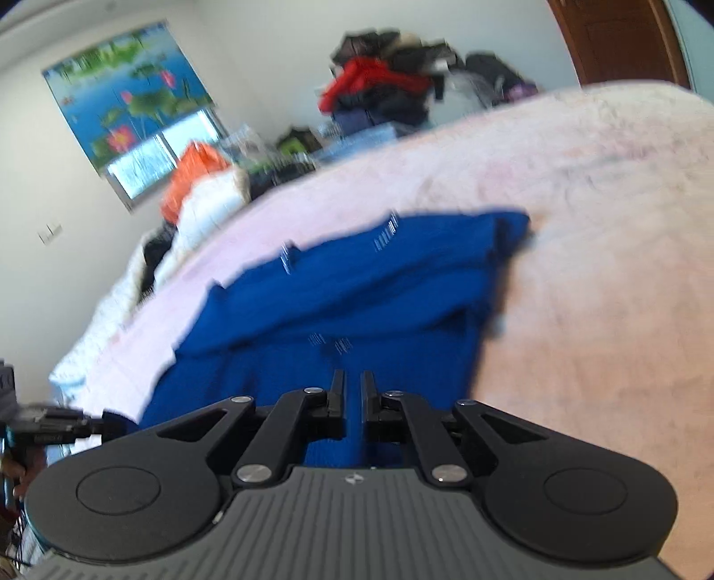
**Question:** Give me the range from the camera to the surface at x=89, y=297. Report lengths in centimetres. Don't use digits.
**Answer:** One hundred seventy-three centimetres

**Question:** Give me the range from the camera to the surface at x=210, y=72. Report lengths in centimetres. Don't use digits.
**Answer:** Two hundred thirty-two centimetres

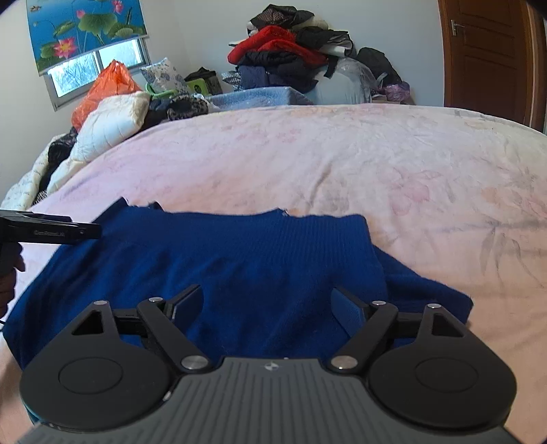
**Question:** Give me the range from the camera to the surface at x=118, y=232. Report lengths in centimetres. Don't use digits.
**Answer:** Twenty-seven centimetres

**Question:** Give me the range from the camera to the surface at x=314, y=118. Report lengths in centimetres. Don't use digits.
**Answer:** Forty-nine centimetres

